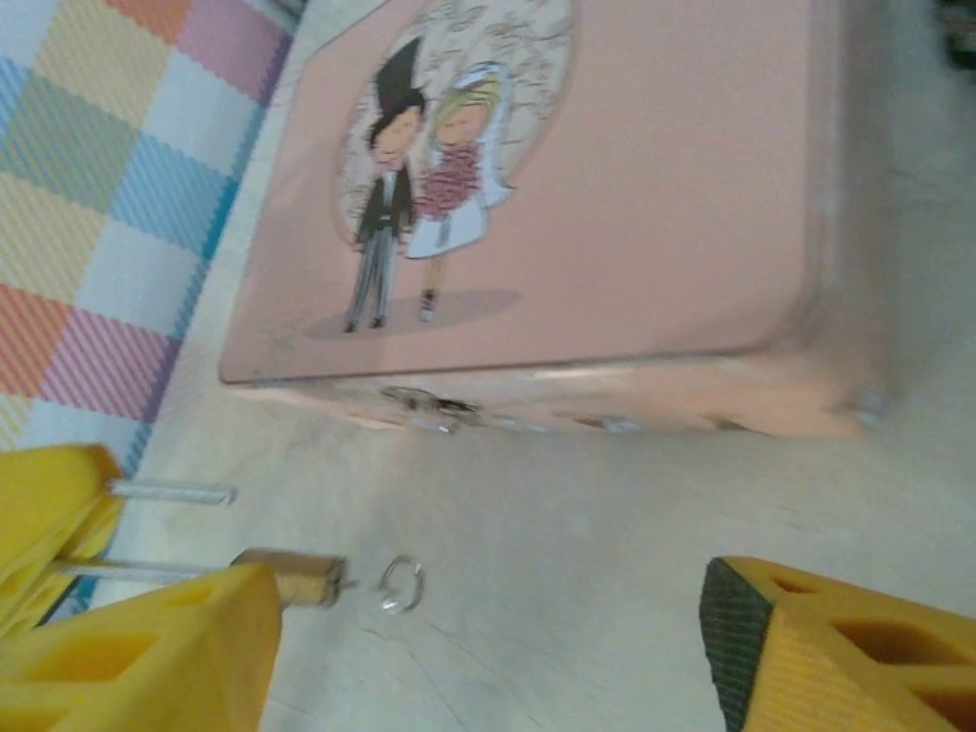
The scene depth at the key seen at (398, 583) is 0.28 meters.
In the left-right direction, the key seen at (398, 583) is displaced from the claw by 0.04 meters left.
